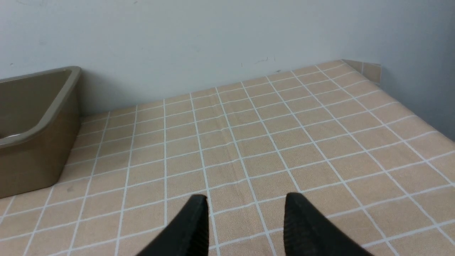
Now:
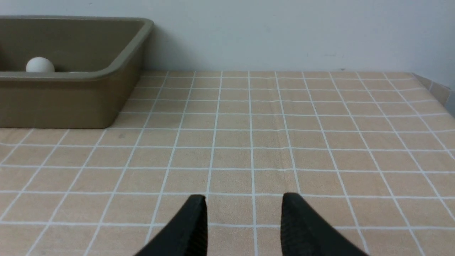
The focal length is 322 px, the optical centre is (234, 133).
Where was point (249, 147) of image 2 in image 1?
[201, 167]
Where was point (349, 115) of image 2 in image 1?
[291, 113]
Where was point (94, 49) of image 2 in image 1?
[27, 107]
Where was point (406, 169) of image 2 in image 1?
[350, 151]
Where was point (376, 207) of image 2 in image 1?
[329, 195]
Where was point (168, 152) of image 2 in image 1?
[120, 194]
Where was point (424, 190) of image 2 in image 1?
[370, 167]
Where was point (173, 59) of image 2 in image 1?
[112, 98]
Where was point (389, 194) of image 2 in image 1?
[338, 180]
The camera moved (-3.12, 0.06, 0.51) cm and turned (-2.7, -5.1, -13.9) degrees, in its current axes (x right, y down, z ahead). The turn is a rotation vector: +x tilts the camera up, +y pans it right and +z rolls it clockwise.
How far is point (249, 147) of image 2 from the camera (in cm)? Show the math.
Same point in image 1: (201, 167)
Lens distortion: small
Without the rotation = (201, 167) rotated by (2.7, 5.1, 13.9) degrees = (224, 146)
Disparity in x = 224 - 249 = -25 px
Pixels from centre = 224 - 234 = -10 px
Depth = (focal length * move right - pixels from centre * move ahead) / disparity = (322 * (-3.12) - (-10) * 0.51) / (-25) = (-1004.64 - (-5.1)) / (-25) = -999.54 / (-25) = 40.0 cm
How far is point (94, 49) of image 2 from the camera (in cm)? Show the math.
Same point in image 1: (27, 107)
Lens distortion: small
Without the rotation = (27, 107) rotated by (2.7, 5.1, 13.9) degrees = (77, 50)
Disparity in x = 77 - 94 = -17 px
Pixels from centre = 77 - 234 = -157 px
Depth = (focal length * move right - pixels from centre * move ahead) / disparity = (322 * (-3.12) - (-157) * 0.51) / (-17) = (-1004.64 - (-80.07)) / (-17) = -924.57 / (-17) = 54.4 cm
